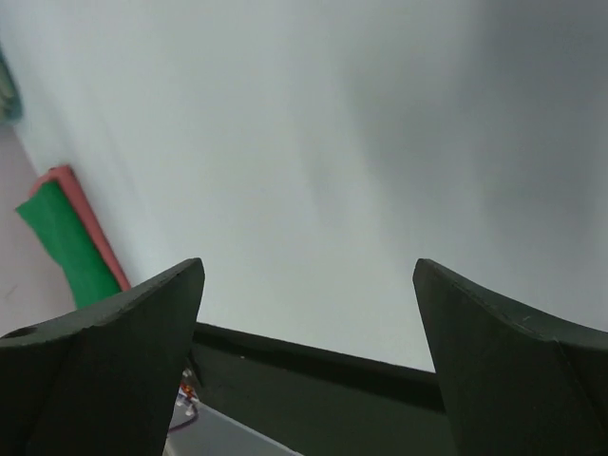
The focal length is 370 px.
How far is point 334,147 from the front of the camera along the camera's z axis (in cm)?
24.1

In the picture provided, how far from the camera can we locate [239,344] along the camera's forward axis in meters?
0.409

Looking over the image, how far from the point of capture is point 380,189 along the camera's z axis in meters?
0.231

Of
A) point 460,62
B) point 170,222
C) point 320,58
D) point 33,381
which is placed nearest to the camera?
point 33,381

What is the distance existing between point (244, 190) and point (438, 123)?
17.1 centimetres

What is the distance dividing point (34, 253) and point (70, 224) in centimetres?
25.5

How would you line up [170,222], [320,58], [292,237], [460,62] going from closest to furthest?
[460,62], [320,58], [292,237], [170,222]

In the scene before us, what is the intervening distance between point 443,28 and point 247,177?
17.9 centimetres

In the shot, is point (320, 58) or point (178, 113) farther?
point (178, 113)

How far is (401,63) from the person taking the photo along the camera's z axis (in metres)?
0.195

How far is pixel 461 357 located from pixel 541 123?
0.400 ft

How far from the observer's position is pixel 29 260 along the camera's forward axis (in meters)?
0.716

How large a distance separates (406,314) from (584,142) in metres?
0.145

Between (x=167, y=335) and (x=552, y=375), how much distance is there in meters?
0.097

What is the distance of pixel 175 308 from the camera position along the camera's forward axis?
11.5 centimetres

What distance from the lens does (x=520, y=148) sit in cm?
17.5

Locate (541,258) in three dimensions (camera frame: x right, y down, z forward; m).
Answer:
(0.122, 0.013, 0.187)

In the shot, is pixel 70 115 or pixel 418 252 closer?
pixel 418 252

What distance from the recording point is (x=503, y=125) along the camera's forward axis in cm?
17.5

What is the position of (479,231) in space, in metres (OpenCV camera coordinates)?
(0.097, -0.001, 0.202)

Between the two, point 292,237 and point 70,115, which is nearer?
point 292,237

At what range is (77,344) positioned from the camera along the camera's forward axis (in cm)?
7.1

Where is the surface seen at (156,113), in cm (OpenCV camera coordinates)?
(-14.2, -11.5, 35.4)
